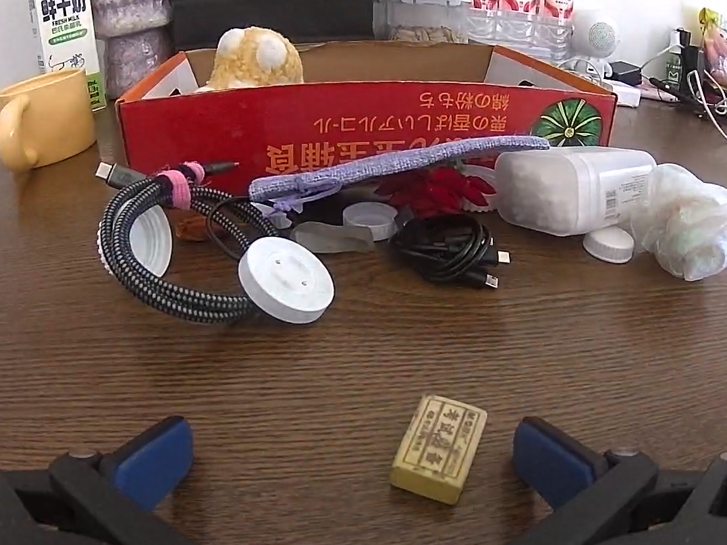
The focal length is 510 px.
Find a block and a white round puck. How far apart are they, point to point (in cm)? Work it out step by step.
Block: at (434, 457), depth ≈ 14.0 cm
White round puck: at (281, 274), depth ≈ 20.3 cm
Offset in the image plane ≈ 7.7 cm
Depth offset = 20.3 - 14.0 = 6.3 cm
Straight-line distance = √(offset in the image plane² + depth offset²) = √(7.7² + 6.3²) = 9.9 cm
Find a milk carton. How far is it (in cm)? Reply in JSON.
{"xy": [59, 3], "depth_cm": 45.8}
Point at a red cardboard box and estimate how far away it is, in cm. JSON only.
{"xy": [366, 97], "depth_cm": 28.0}
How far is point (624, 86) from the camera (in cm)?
60.3
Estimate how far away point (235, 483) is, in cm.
14.6
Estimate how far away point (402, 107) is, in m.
0.287
